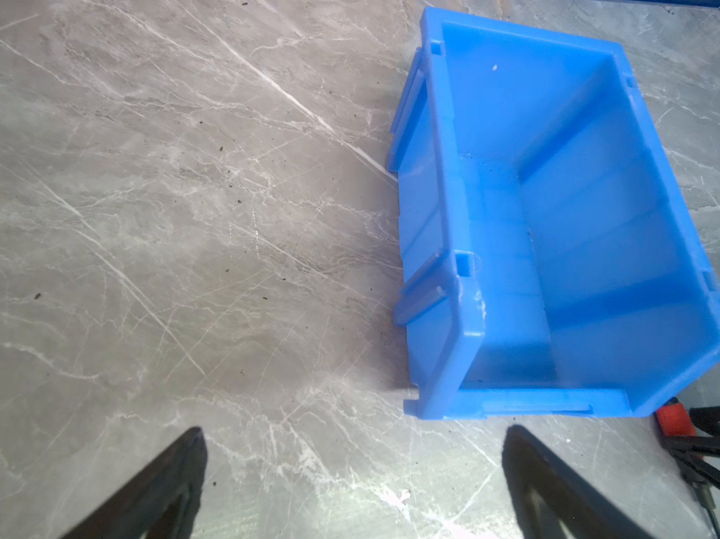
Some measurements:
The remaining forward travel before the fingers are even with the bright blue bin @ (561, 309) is 148 millimeters.
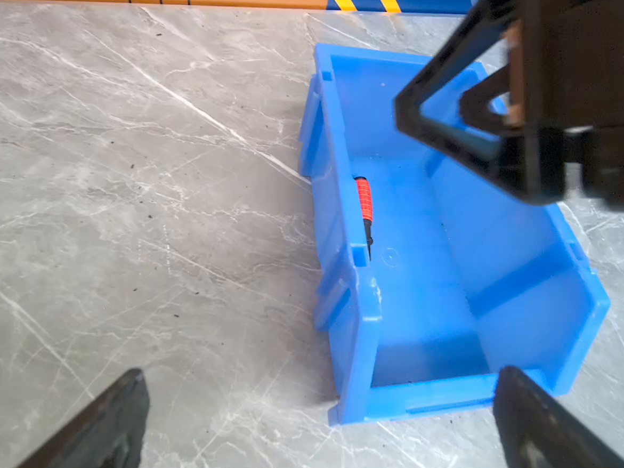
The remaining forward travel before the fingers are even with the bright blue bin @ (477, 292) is 167 millimeters.
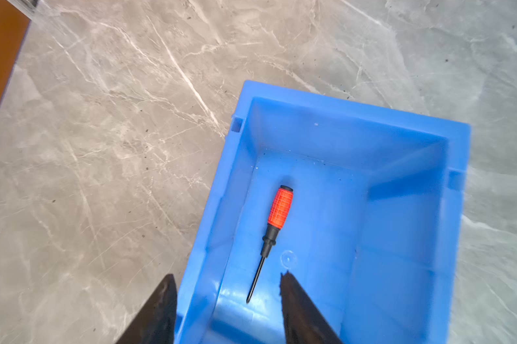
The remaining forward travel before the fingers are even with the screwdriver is 124 millimeters.
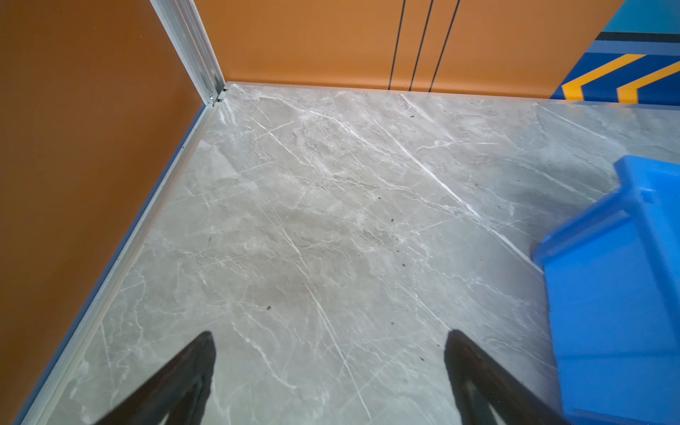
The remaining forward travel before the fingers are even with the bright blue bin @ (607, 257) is 82 millimeters.
